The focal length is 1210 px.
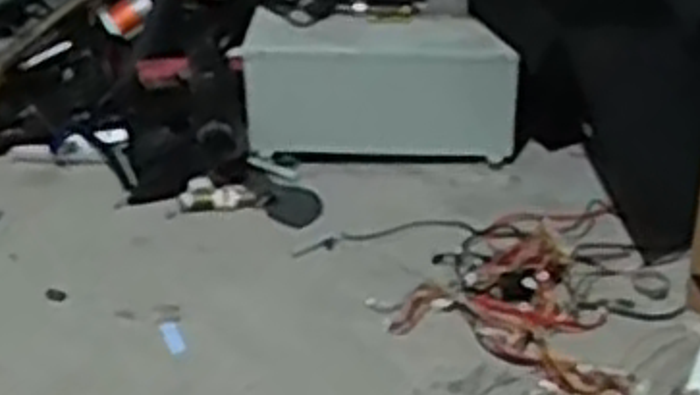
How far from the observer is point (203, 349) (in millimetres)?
1562

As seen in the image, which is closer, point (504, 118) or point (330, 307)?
point (330, 307)

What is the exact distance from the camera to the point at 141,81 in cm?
197.2

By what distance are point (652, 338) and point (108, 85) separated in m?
1.02

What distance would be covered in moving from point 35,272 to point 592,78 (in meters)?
0.83

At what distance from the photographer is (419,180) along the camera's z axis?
1.82 m

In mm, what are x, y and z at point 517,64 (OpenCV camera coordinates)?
(239, -189, 1735)

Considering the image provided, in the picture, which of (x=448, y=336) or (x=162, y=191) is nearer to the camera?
(x=448, y=336)

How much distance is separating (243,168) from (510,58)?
45.4cm

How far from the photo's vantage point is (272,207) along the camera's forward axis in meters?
1.80

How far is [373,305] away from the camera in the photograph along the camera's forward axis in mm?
1605

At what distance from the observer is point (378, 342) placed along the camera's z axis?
1.53 metres

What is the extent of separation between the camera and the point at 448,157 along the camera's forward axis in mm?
1841

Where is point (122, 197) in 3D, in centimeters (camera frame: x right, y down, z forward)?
(-34.7, 0.0, 183.7)

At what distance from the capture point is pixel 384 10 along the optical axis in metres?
1.82

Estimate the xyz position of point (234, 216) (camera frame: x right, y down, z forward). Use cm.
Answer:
(-17.1, 2.9, 178.2)

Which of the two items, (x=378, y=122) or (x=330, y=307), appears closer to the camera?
(x=330, y=307)

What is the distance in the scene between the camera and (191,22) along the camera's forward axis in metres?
1.95

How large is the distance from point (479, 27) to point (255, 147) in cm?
39.4

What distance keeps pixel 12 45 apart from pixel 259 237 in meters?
0.61

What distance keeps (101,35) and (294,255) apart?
0.58m
